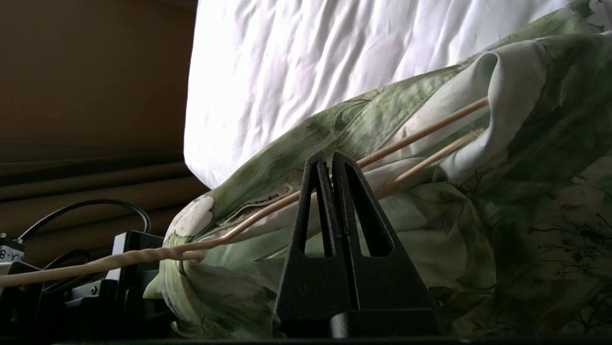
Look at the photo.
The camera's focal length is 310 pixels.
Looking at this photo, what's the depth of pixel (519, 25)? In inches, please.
11.2 in
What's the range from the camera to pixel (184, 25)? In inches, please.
56.8 in
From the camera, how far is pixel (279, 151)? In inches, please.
8.9 in
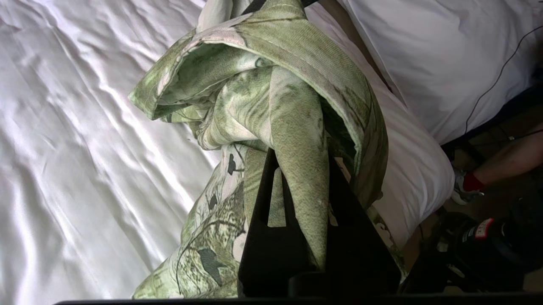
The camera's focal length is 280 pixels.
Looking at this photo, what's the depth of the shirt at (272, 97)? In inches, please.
3.5 in
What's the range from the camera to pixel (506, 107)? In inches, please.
42.1 in
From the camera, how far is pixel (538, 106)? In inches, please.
41.6 in
